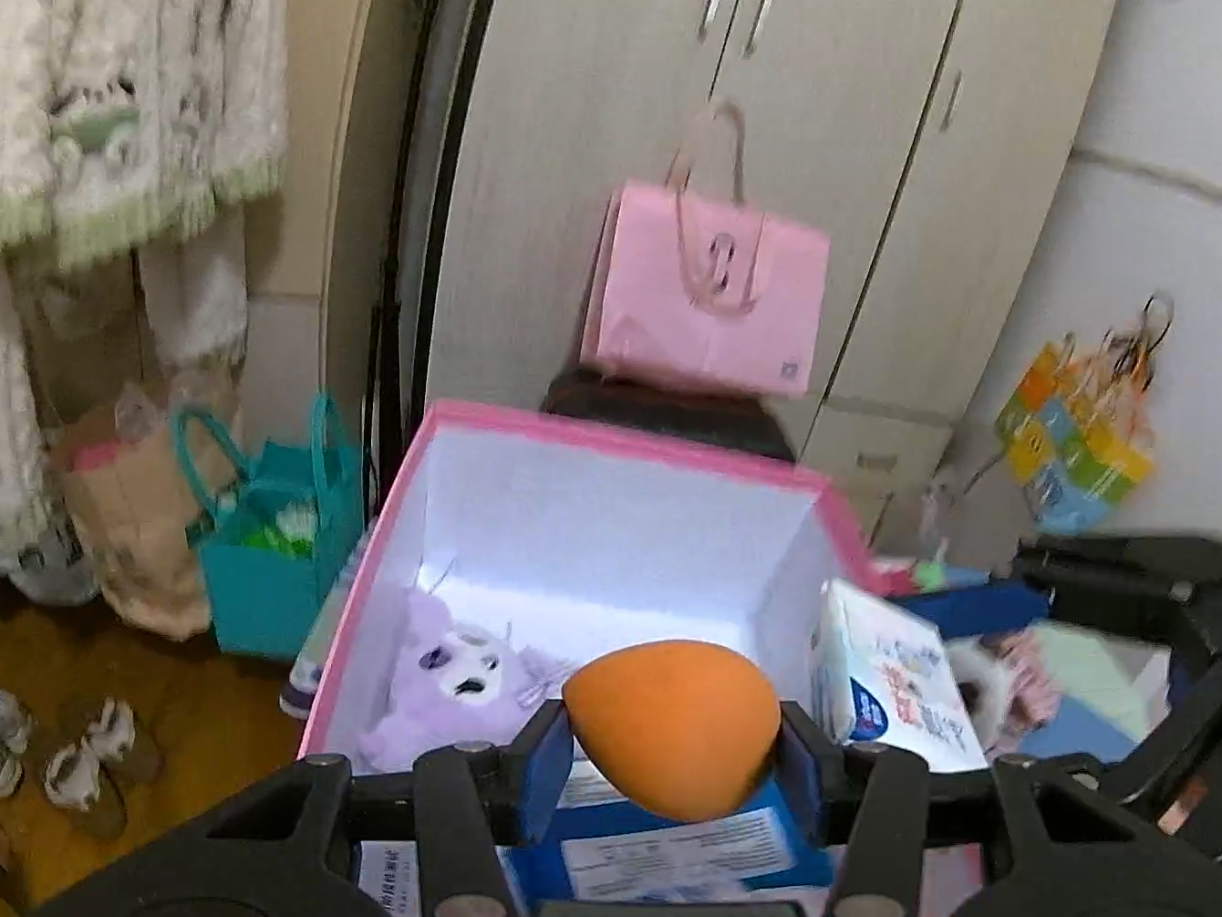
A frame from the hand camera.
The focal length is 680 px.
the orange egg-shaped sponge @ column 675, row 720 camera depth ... 128 mm
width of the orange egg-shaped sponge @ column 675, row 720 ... 40 mm
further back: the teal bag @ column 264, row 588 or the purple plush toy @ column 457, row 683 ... the teal bag
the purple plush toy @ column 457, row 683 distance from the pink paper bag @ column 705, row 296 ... 742 mm
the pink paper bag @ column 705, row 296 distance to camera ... 869 mm
